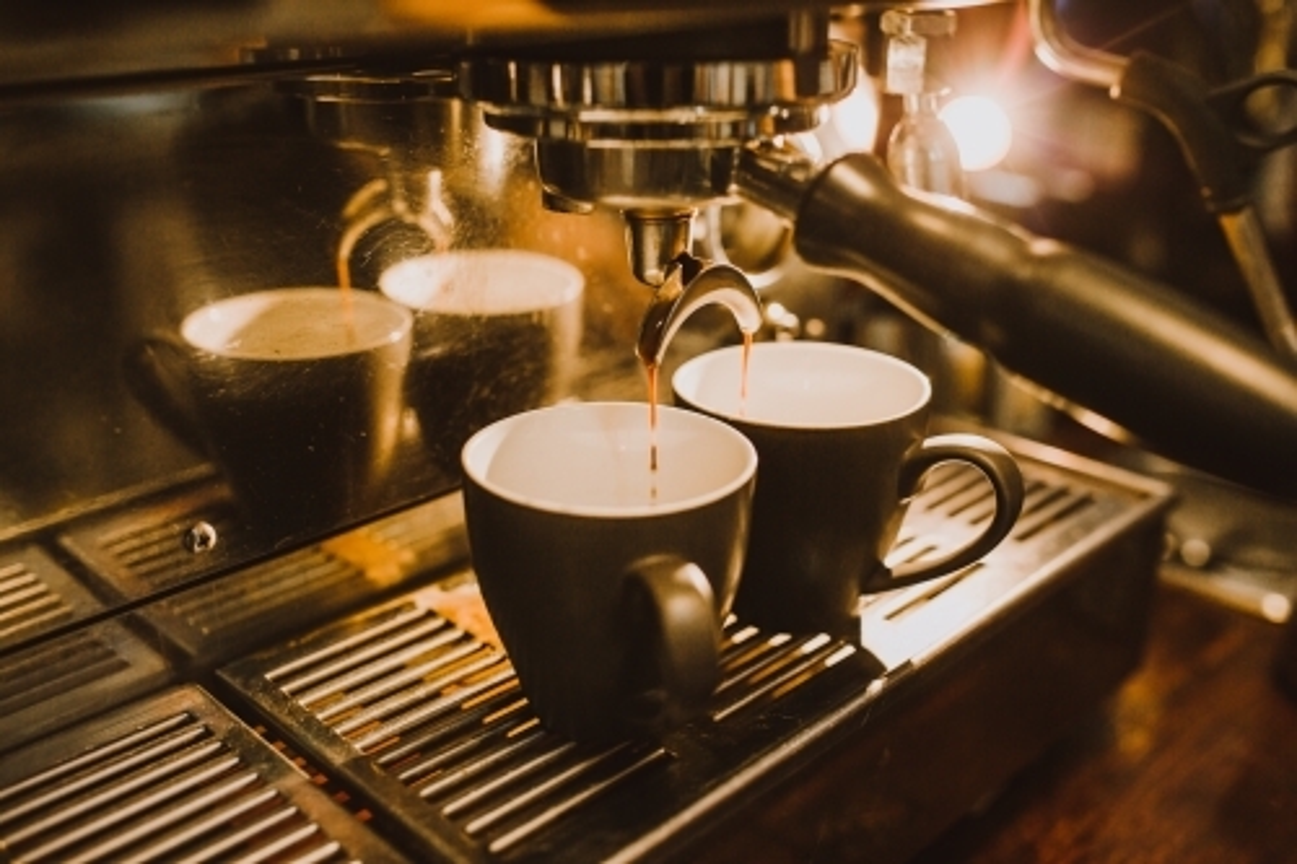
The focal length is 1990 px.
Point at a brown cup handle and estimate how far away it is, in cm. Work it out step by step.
Location: (670, 642)
Edges: (667, 727), (670, 556)
Size in pixels = √((670 - 667)² + (727 - 556)²) = 171 px
Actual size ≈ 4.5 cm
Distance from the camera = focal length · actual size / size in pixels = 1990 · 4.5 / 171 = 52.4 cm
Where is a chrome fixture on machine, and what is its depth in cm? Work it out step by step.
Location: (654, 128)
Edges: (488, 123), (852, 86)
Size in pixels = √((852 - 488)² + (123 - 86)²) = 366 px
Actual size ≈ 9.5 cm
Distance from the camera = focal length · actual size / size in pixels = 1990 · 9.5 / 366 = 51.7 cm
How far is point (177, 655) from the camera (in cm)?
61.6
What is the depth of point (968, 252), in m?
0.504
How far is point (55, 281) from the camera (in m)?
0.558
